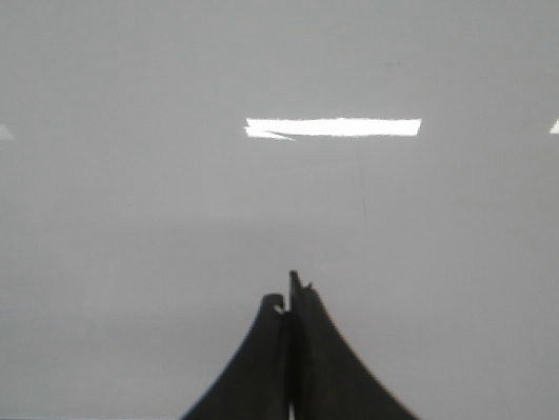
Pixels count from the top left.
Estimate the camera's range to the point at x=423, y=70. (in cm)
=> Close to 34.9 centimetres.
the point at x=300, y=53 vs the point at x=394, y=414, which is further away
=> The point at x=300, y=53, it's more distant.
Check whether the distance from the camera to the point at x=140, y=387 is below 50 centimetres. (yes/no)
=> yes
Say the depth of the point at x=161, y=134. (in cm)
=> Close to 35.5 centimetres.
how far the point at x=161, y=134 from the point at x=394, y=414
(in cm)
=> Looks like 31.1 centimetres.
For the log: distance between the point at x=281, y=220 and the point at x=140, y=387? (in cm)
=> approx 15.2 centimetres
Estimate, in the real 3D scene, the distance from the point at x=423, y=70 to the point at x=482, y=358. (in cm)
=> Roughly 19.8 centimetres in a straight line.
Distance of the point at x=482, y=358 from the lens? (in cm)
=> The point at x=482, y=358 sits about 35.3 centimetres away.
